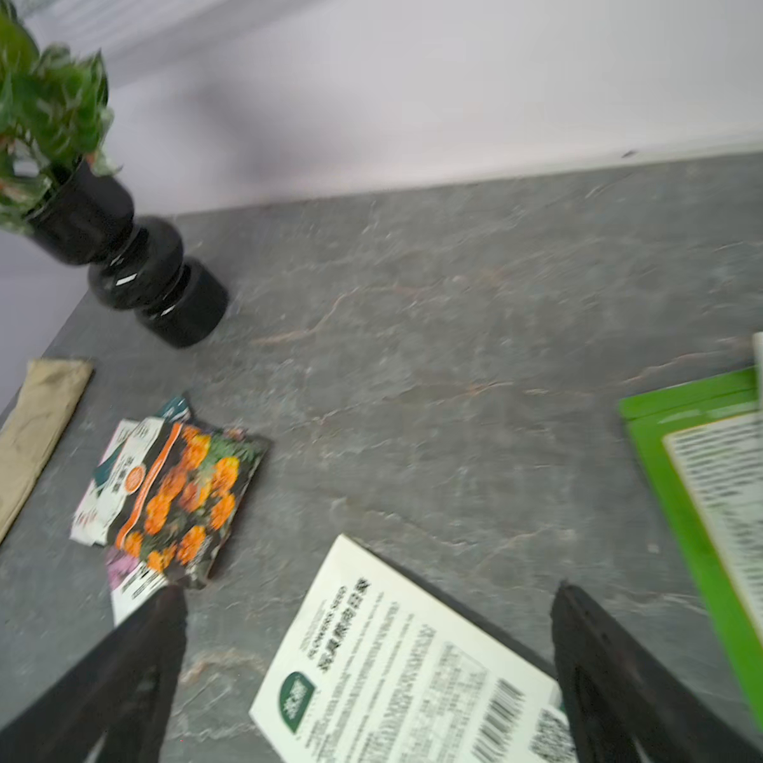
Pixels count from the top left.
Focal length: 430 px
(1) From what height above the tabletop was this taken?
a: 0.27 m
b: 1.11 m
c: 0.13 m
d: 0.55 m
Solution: a
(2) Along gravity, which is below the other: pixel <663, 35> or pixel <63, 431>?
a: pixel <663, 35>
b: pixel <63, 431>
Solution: b
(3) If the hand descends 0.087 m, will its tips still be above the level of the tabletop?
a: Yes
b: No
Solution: a
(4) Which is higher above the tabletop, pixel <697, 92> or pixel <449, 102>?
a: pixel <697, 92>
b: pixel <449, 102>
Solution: b
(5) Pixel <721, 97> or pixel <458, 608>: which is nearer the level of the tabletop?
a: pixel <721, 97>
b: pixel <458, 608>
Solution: b
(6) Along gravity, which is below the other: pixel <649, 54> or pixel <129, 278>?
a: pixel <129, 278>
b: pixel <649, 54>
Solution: b
